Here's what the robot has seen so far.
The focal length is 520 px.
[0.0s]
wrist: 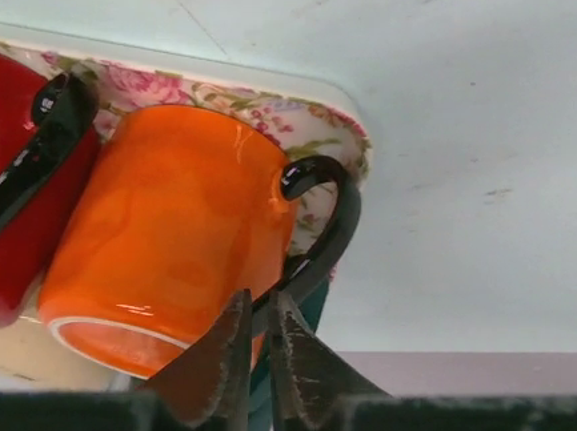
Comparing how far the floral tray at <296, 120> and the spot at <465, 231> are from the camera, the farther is the spot at <465, 231>.
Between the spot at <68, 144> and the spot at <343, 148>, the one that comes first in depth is the spot at <68, 144>.
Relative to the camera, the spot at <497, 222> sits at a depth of 0.228 m.
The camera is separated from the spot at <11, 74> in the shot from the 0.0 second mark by 0.185 m.
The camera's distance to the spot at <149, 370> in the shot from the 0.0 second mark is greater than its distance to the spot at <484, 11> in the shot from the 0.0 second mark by 0.036 m.
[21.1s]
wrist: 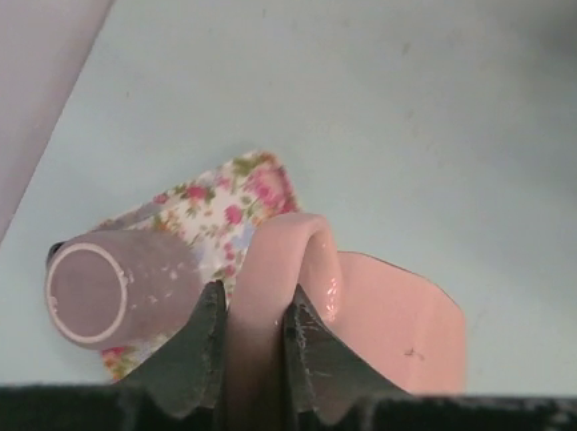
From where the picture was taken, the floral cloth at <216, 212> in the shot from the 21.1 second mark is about 0.418 m away.
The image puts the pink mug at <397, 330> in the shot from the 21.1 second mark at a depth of 0.178 m.
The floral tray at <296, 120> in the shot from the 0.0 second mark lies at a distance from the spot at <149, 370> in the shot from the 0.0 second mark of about 0.106 m.
